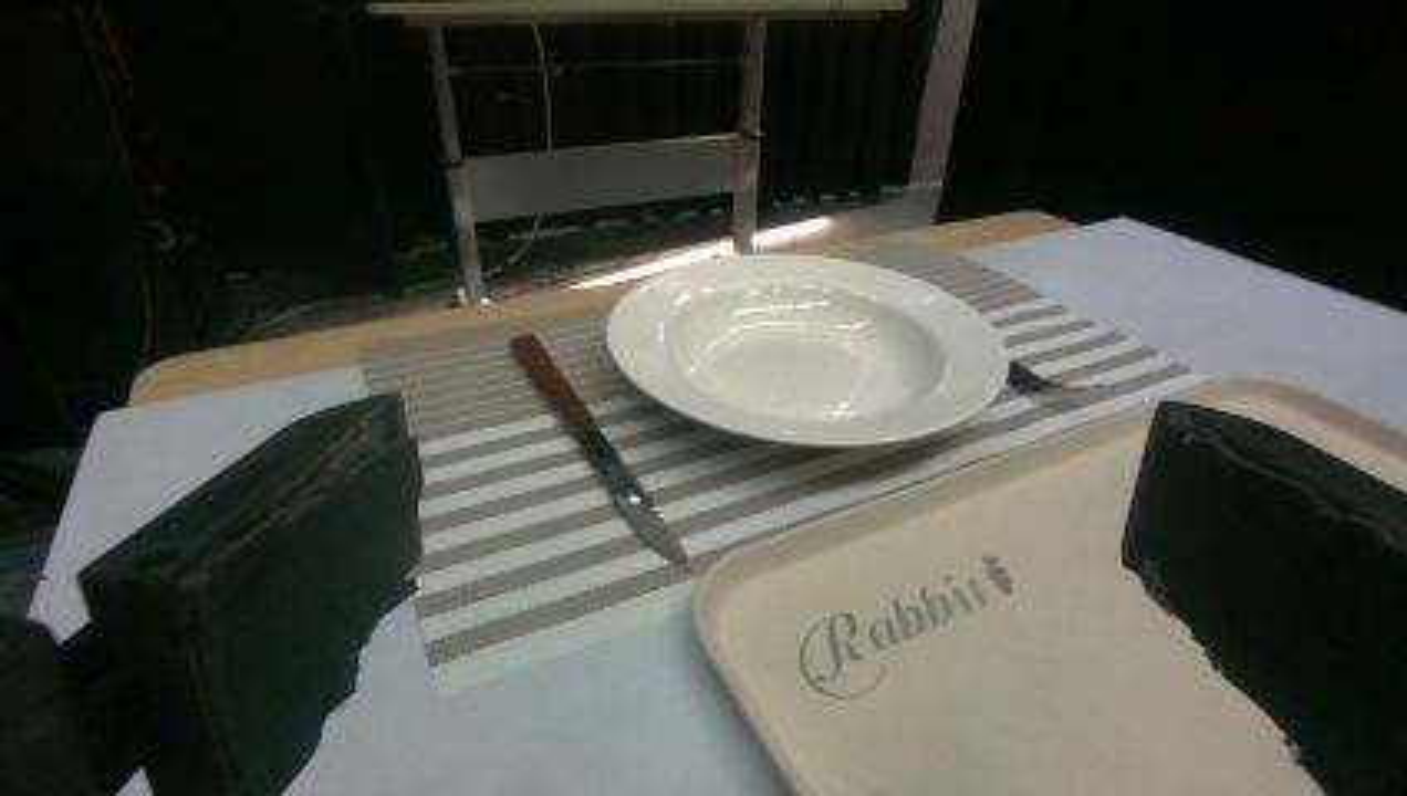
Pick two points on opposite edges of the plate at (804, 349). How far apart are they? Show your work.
Physical size ≈ 20.5 cm
Edge pixels: (612, 351), (1003, 351)
Size in the image = 1003 - 612 = 391 px
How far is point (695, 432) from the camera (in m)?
0.368
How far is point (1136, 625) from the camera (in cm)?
26.9
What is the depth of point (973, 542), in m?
0.304
